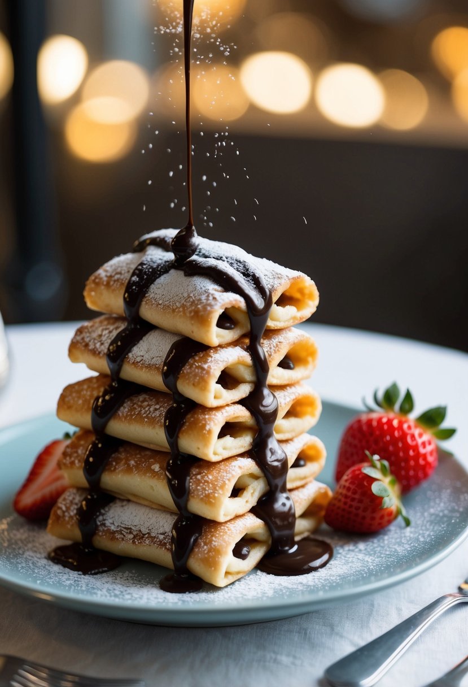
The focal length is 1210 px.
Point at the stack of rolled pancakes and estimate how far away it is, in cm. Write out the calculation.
Position in the image: (201, 425)
Opposite edges: (171, 565), (207, 241)
Size in pixels = √((207 − 171)² + (565 − 241)²) = 326 px
Physical size ≈ 10.9 cm
Depth = focal length × physical size / size in pixels = 1210 × 10.9 / 326 = 40.5 cm
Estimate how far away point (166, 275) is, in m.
0.410
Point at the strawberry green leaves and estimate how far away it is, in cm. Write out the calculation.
Position in the image: (408, 407)
Opposite edges: (374, 391), (455, 431)
Size in pixels = √((455 − 374)² + (431 − 391)²) = 90 px
Physical size ≈ 3.5 cm
Depth = focal length × physical size / size in pixels = 1210 × 3.5 / 90 = 47.1 cm
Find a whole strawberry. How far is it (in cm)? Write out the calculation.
Position in the image: (395, 438)
Opposite edges: (340, 442), (454, 432)
Size in pixels = √((454 − 340)² + (442 − 432)²) = 114 px
Physical size ≈ 4.4 cm
Depth = focal length × physical size / size in pixels = 1210 × 4.4 / 114 = 46.7 cm
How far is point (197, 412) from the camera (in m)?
0.393
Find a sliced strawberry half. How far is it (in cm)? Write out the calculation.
Position in the image: (42, 483)
Opposite edges: (27, 518), (61, 439)
Size in pixels = √((61 − 27)² + (518 − 439)²) = 86 px
Physical size ≈ 3.1 cm
Depth = focal length × physical size / size in pixels = 1210 × 3.1 / 86 = 43.6 cm
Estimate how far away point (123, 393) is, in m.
0.414
